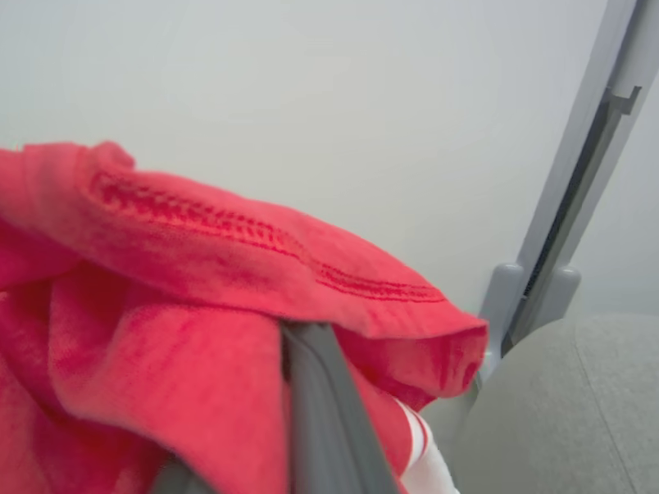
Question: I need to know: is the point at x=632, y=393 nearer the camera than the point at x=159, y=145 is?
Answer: Yes

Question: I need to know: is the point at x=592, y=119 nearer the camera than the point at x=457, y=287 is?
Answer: Yes

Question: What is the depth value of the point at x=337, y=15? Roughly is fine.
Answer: Approximately 49 cm

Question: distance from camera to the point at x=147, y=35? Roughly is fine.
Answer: Approximately 52 cm

